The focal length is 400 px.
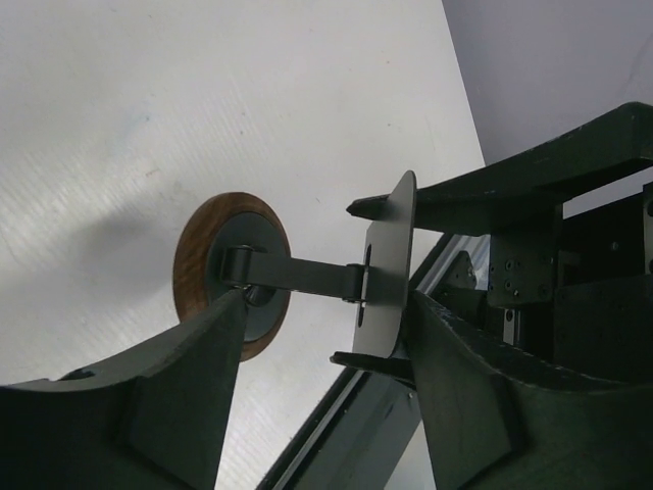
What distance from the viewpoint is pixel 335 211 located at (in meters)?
0.42

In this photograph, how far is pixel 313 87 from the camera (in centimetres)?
39.3

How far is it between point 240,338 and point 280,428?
0.867 feet

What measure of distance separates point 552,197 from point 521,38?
0.56 meters

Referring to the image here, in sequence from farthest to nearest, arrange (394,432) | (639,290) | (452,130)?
(452,130), (394,432), (639,290)

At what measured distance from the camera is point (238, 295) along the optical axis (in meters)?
0.14

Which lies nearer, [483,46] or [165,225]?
[165,225]

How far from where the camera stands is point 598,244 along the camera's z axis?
0.549 ft

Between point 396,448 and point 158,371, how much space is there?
0.49 meters

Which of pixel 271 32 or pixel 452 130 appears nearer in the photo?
pixel 271 32

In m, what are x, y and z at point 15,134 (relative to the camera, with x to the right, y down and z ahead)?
(-0.179, -0.067, 0.226)

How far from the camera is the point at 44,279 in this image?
0.24m

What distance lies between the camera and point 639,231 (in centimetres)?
15.2

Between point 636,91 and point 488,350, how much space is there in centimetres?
65.9

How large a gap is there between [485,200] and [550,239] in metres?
0.04

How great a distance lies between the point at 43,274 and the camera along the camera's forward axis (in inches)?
9.33

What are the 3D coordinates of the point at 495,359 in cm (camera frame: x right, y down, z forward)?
(3.4, 2.2, 8.1)

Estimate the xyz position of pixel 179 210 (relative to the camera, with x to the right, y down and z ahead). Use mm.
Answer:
(-111, -30, 297)

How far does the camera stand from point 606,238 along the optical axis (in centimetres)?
16.5

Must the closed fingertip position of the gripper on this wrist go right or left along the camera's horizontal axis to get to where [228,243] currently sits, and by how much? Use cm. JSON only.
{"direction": "left", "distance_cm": 4.9}

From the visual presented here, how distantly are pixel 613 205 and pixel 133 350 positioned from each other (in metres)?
0.18

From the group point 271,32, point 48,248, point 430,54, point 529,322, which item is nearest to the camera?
point 529,322

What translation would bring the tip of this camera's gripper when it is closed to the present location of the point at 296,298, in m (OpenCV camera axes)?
(-0.029, 0.028, 0.232)

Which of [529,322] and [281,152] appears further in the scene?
[281,152]

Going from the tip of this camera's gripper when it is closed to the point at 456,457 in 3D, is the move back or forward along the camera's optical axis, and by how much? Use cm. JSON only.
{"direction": "back", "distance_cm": 5.8}

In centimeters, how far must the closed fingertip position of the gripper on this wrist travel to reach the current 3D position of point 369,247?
6.2

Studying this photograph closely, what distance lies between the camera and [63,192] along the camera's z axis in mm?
244
